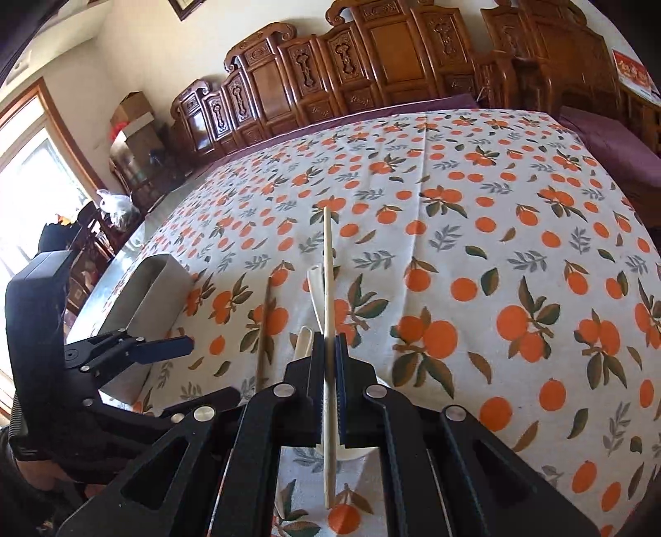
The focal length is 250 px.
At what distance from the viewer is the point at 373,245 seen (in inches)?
9.30

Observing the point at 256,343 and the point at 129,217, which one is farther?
the point at 129,217

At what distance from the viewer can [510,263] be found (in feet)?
0.54

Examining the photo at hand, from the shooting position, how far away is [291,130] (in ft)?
4.04

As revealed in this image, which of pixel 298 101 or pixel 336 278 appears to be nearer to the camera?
pixel 336 278

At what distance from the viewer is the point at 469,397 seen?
0.12 m

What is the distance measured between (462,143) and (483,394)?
350 millimetres

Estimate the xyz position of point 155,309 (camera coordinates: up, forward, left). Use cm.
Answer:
(-3.7, 25.7, 21.1)

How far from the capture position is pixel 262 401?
0.237 ft

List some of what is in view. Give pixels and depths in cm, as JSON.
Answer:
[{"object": "metal tray", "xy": [153, 289], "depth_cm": 25.4}, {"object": "pale chopstick", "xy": [327, 273], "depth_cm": 15.6}]

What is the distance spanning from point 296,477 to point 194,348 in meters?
0.17

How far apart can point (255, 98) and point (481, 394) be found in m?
1.61

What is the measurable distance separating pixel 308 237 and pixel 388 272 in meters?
0.11

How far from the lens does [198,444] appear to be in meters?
0.05

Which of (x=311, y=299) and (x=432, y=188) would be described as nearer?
(x=311, y=299)

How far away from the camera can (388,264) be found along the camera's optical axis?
21.4 centimetres

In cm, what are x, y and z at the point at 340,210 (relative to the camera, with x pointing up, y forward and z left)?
(8.2, 29.5, -1.3)

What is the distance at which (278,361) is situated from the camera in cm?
19.2
